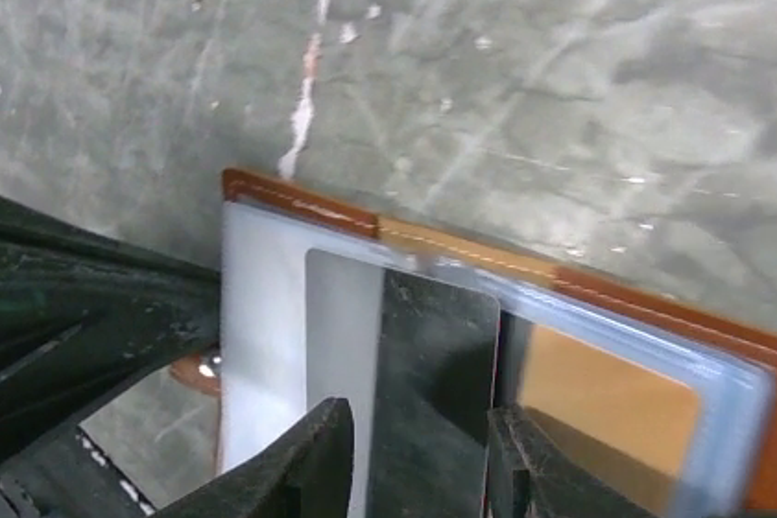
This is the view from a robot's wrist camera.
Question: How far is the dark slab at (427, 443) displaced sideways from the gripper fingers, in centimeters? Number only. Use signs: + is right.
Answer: -0.2

